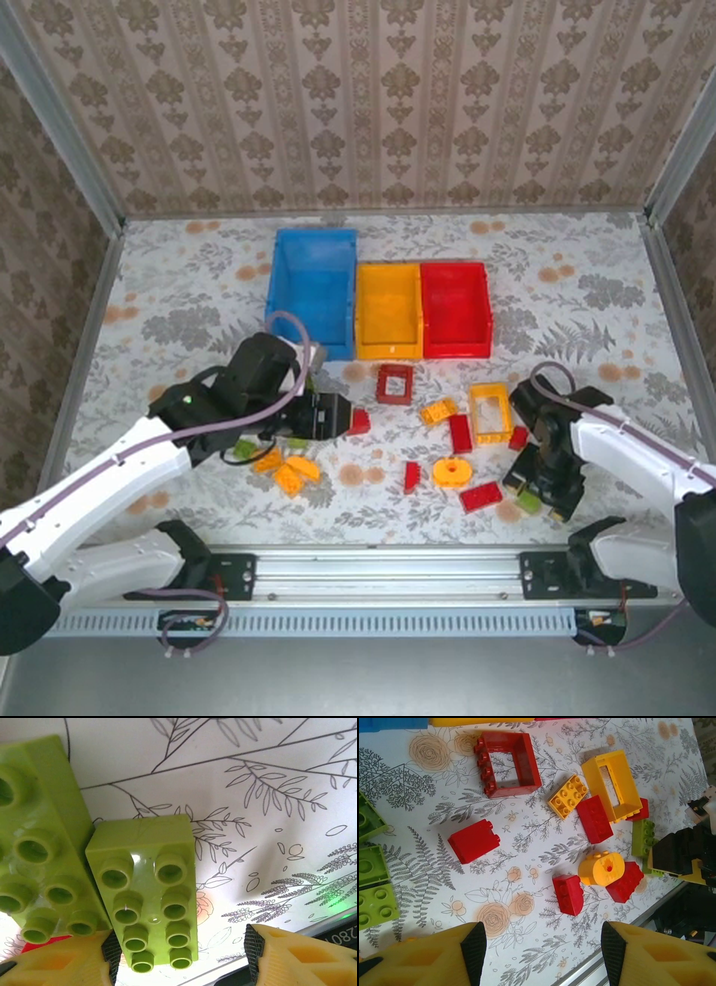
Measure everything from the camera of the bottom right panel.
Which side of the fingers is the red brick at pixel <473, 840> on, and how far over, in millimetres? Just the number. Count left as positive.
67

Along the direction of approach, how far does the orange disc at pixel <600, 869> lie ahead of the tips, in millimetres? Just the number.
183

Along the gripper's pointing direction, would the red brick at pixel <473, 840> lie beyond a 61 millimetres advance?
yes

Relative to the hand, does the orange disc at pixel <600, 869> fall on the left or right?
right

